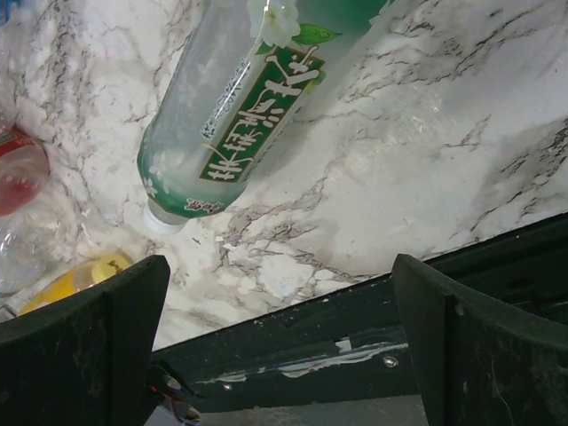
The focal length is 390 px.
(1) What's the z-distance of point (x=103, y=315) from the camera? [cm] Answer in a sentence.
Solution: The estimated depth of point (x=103, y=315) from the camera is 10.1 cm.
(2) What's the z-distance of point (x=415, y=306) from the camera? [cm] Answer in a sentence.
Solution: The estimated depth of point (x=415, y=306) from the camera is 12.3 cm.
(3) What's the z-distance of point (x=390, y=280) from the camera? [cm] Answer in a sentence.
Solution: The estimated depth of point (x=390, y=280) from the camera is 26.5 cm.
(4) What's the z-distance of point (x=61, y=186) from the camera? [cm] Answer in a sentence.
Solution: The estimated depth of point (x=61, y=186) from the camera is 36.9 cm.
(5) What's the z-distance of point (x=447, y=129) from the camera? [cm] Answer in a sentence.
Solution: The estimated depth of point (x=447, y=129) from the camera is 19.2 cm.
